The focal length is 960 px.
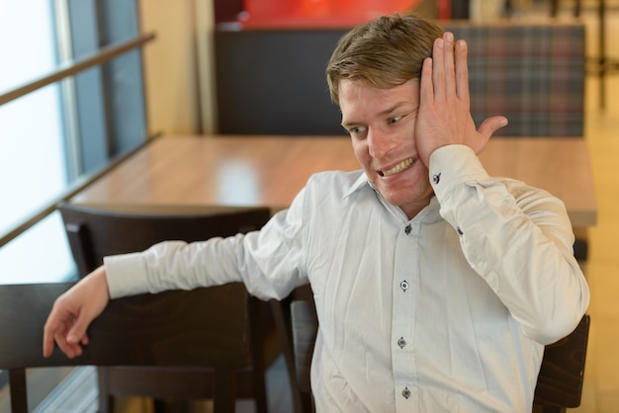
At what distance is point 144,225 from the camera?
2.08m

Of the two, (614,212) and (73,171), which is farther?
(614,212)

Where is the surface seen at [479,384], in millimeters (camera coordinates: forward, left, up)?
(1450, -257, -270)

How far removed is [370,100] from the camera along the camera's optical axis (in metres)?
1.46

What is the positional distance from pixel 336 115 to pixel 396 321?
2.52m

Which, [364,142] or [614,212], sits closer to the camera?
[364,142]

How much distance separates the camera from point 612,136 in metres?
5.93

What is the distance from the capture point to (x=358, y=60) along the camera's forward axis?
1.46m

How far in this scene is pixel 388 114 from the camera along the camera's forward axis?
1.46 metres

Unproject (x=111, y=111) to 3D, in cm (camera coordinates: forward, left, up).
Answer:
(346, 72, 34)

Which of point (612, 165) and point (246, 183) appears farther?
point (612, 165)

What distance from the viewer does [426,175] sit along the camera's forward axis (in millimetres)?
1487

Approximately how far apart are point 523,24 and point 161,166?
154 centimetres

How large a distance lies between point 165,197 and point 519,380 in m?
1.31

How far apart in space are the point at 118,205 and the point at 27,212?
0.39m

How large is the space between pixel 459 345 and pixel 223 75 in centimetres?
278

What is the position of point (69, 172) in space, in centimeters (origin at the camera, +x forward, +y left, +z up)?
(330, 83, 12)

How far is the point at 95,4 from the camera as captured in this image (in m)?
3.29

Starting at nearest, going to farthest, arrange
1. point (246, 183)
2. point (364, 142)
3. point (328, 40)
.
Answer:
point (364, 142) < point (246, 183) < point (328, 40)

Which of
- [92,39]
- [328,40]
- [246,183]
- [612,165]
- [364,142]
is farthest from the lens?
[612,165]

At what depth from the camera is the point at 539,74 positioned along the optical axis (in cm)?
355

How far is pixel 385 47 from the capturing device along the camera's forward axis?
1449 mm

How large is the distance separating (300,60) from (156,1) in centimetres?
65
